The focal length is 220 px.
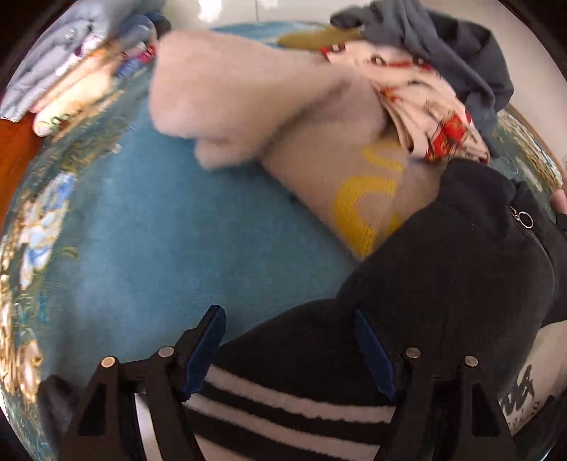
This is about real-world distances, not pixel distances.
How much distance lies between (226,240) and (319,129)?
0.110 meters

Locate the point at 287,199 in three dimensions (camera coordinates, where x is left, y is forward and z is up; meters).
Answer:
(-0.001, 0.160, 0.037)

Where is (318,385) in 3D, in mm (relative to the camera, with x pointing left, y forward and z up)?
(-16, 95, -69)

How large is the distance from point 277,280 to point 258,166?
10.0 cm

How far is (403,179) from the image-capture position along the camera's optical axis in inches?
5.47

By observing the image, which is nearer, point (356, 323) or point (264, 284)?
point (356, 323)

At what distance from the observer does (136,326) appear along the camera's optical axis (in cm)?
12.0

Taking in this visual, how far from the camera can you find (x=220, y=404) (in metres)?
0.094

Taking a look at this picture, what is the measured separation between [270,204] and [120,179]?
0.178 m

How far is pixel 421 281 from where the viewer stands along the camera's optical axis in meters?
0.107

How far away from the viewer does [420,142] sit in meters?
0.138

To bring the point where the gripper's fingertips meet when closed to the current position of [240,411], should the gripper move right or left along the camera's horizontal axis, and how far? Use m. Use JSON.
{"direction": "left", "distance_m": 0.025}

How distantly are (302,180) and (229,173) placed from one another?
0.072m

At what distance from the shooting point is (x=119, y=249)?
0.475ft

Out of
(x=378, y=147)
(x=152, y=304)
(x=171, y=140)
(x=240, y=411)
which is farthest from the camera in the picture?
(x=171, y=140)

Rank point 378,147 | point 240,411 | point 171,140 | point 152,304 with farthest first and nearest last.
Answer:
point 171,140 > point 378,147 > point 152,304 > point 240,411

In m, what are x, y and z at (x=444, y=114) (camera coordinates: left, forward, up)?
(-0.144, 0.131, 0.124)

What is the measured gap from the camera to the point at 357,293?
11.4 centimetres

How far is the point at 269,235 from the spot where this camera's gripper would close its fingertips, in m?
0.049

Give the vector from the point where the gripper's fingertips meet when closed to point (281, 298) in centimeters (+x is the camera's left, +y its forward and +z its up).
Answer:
(0.3, 0.0, 0.5)

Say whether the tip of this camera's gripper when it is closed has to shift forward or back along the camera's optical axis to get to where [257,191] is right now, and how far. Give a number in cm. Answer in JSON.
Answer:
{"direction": "forward", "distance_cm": 3.3}

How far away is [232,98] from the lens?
0.433 ft

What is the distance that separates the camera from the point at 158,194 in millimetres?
166

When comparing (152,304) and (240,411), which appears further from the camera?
(152,304)

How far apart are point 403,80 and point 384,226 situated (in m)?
0.192

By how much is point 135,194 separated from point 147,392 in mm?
187

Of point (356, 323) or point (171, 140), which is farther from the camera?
point (171, 140)
